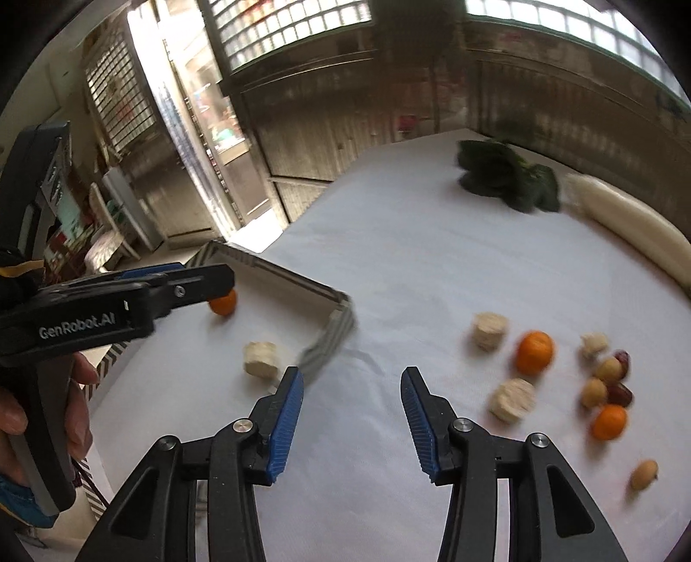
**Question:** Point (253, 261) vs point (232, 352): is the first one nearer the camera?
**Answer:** No

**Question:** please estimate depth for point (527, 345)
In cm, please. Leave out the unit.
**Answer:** 16.1

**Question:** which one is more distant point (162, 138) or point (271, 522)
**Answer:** point (162, 138)

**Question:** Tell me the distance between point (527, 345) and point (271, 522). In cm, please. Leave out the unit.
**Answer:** 22.6

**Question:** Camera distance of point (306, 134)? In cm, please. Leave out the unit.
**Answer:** 73.2

